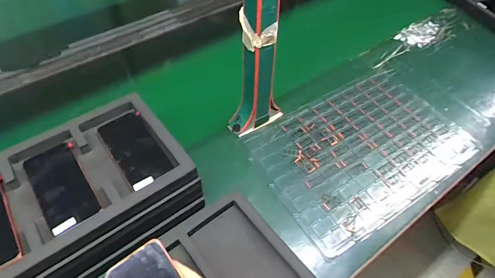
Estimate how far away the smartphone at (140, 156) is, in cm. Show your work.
Edges: (117, 118), (156, 178)
Physical span across the view ≈ 12.2 cm
Apparent span = √((156 − 117)² + (178 − 118)²) = 72 px
Focal length ≈ 340 px
Depth = focal length × physical span / apparent span = 340 × 12.2 / 72 = 57.6 cm
